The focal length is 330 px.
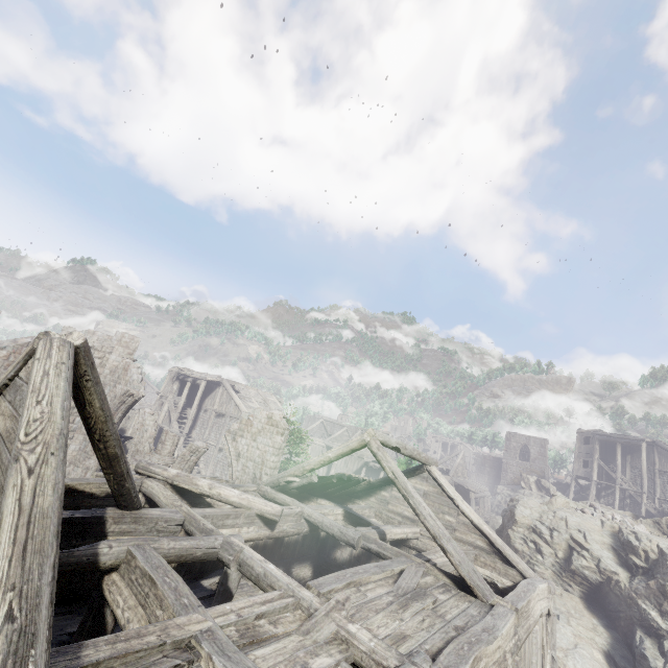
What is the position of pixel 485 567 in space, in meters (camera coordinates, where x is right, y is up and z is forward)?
(5.41, -8.31, 11.90)

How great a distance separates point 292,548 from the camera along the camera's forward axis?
48.7 ft

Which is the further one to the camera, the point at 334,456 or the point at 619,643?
the point at 619,643

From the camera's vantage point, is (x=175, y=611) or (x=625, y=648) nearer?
(x=175, y=611)

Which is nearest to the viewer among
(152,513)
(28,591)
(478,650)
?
(28,591)

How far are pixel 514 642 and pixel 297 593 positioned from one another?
17.2 ft

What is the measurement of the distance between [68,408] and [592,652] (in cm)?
2192

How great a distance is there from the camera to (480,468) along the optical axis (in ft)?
192

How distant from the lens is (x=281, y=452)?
15.9 m

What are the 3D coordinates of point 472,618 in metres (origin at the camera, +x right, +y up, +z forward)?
(2.91, -5.98, 7.03)

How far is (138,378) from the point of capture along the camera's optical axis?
21.3 metres

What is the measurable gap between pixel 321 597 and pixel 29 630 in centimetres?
498

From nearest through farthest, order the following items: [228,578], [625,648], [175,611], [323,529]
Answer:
1. [175,611]
2. [228,578]
3. [323,529]
4. [625,648]

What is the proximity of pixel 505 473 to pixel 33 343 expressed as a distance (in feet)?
210

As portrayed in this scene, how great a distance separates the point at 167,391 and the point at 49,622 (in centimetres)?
3631

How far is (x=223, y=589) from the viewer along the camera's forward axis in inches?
369

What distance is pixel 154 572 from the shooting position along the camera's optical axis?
538 cm

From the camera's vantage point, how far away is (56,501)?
326cm

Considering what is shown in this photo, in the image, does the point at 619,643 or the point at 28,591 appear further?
the point at 619,643

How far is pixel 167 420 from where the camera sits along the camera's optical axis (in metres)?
34.2

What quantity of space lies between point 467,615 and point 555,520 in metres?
16.8

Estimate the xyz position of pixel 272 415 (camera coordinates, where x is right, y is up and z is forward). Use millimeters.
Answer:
(-2954, -3963, 16156)

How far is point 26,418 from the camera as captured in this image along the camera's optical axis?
12.4 ft
